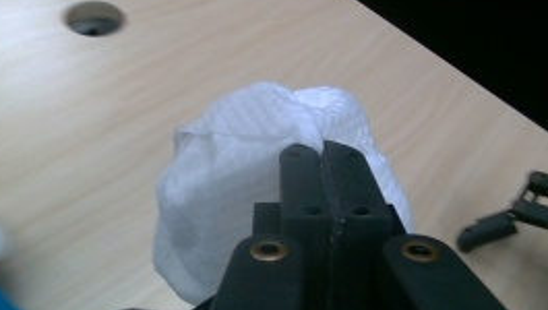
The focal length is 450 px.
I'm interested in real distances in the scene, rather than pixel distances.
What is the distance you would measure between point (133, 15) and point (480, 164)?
0.327 m

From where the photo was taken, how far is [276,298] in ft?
0.199

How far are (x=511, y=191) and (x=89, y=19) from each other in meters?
0.387

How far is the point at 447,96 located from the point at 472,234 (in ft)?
0.556

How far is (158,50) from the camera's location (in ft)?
1.233

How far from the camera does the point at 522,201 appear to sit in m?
0.297

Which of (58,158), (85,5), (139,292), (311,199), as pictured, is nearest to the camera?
(311,199)

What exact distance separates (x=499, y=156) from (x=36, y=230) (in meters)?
0.361

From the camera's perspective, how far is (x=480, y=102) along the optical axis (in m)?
0.431

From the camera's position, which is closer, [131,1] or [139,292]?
[139,292]

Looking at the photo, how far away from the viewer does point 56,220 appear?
0.875 ft

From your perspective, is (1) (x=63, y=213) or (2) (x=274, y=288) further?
(1) (x=63, y=213)

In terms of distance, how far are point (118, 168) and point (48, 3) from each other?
0.186 m

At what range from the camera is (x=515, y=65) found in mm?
732

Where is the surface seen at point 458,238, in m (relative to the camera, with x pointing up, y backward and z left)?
(-0.057, -0.305, -0.126)

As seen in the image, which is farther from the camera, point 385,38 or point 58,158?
point 385,38

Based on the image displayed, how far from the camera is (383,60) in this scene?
1.431 ft

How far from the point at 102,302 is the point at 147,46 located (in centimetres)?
21.6

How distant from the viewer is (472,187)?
14.14 inches

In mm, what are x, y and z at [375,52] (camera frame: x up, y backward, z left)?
(101, -441, -100)

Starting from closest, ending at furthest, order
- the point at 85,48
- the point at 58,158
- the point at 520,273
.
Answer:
the point at 58,158 → the point at 520,273 → the point at 85,48

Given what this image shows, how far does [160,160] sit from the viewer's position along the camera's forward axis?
309mm

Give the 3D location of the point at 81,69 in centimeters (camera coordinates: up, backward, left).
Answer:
(6.6, -34.4, 14.8)
